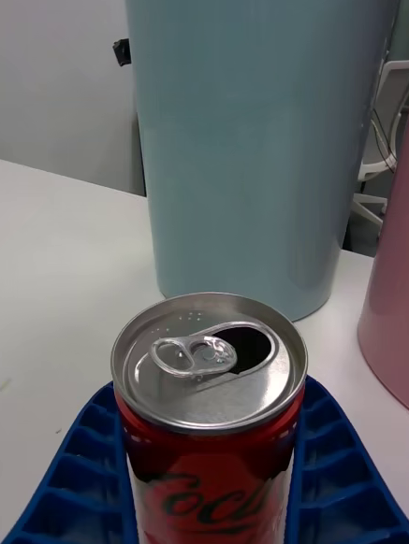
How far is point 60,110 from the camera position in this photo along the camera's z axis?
1393 mm

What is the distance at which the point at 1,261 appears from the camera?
341 mm

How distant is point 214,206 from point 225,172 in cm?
2.2

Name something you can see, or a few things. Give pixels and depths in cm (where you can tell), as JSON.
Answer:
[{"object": "can", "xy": [210, 421]}, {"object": "light blue bin", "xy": [258, 121], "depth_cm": 18.0}]

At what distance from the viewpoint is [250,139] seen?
18.6cm

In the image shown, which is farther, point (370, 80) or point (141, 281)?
point (141, 281)

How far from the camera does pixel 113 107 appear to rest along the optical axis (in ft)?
5.244

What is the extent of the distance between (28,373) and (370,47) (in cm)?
26.1

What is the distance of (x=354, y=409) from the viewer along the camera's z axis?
20.2cm

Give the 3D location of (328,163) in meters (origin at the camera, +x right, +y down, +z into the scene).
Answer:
(0.068, -0.060, 0.200)

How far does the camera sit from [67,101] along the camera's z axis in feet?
4.604

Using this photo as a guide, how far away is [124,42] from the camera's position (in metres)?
0.723

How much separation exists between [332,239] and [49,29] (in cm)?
145.4

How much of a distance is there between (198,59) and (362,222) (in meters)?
2.398

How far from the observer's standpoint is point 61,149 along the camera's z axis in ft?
4.753

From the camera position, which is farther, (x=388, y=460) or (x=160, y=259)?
(x=160, y=259)

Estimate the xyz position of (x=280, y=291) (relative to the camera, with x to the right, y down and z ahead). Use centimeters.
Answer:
(5.0, 1.3, 24.3)

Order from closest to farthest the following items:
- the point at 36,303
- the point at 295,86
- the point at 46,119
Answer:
the point at 295,86, the point at 36,303, the point at 46,119
